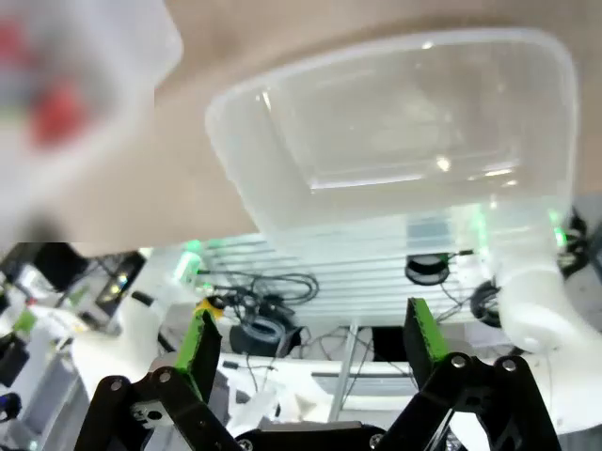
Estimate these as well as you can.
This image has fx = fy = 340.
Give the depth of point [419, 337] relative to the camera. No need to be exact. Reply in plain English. The depth of point [419, 337] is 11 cm.
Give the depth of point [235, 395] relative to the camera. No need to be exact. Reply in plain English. The depth of point [235, 395] is 107 cm.
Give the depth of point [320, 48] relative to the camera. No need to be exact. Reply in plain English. The depth of point [320, 48] is 33 cm.
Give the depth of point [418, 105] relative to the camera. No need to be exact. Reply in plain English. The depth of point [418, 105] is 34 cm.
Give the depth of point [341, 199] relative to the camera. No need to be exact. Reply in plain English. The depth of point [341, 199] is 45 cm.
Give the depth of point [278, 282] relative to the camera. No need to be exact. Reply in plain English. The depth of point [278, 282] is 84 cm.
